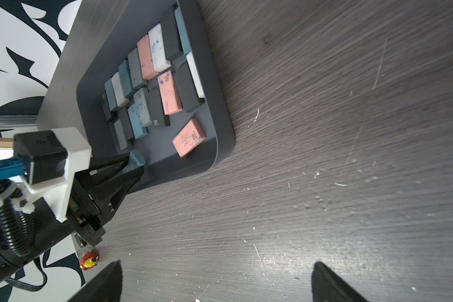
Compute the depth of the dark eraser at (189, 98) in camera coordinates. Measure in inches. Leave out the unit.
8.9
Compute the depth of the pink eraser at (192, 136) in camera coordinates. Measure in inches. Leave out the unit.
9.2
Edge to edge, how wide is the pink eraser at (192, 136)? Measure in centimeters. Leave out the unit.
2.7
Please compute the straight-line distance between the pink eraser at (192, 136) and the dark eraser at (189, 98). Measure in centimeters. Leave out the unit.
4.1
